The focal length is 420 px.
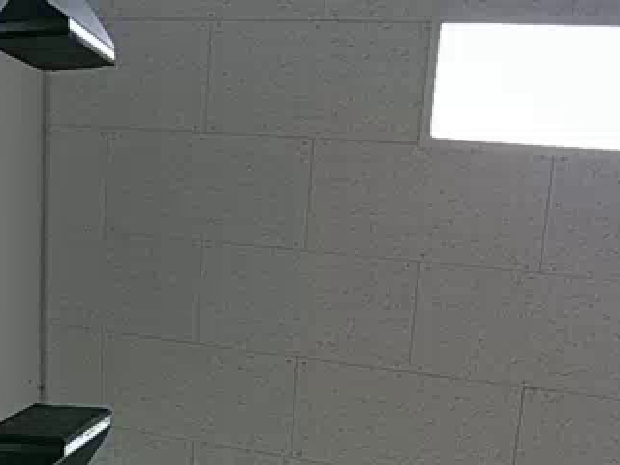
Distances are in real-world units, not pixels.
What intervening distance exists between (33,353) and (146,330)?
14.22 inches

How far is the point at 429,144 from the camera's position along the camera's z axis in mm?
1039

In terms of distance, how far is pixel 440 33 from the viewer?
100.8cm

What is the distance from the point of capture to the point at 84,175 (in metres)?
1.215

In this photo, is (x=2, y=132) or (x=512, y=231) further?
(x=2, y=132)

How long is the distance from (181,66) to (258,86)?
22.4 centimetres

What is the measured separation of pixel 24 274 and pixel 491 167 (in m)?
1.299

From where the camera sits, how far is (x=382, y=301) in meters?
1.094

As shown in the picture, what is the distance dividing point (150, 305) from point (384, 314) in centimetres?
66.6

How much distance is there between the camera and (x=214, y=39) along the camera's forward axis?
111.6 centimetres

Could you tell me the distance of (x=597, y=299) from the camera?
0.998 meters

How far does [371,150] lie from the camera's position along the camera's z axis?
1.067m

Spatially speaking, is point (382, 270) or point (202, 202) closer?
point (382, 270)

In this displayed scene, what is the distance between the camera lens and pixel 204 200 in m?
1.157

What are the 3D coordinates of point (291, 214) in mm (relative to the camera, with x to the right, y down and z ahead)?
(-48, -49, 1117)

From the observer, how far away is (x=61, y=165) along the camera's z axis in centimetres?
122.5

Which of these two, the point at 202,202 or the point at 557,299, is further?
the point at 202,202

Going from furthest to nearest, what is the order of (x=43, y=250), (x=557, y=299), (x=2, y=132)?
(x=43, y=250) → (x=2, y=132) → (x=557, y=299)

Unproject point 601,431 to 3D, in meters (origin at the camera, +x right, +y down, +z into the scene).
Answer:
(0.736, 0.501, 1.019)

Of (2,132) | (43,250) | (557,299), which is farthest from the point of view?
(43,250)

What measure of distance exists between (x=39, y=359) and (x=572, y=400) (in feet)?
4.958

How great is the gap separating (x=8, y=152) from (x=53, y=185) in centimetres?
14.7

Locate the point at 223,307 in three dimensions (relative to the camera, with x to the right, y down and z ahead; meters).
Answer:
(-0.239, 0.208, 1.173)
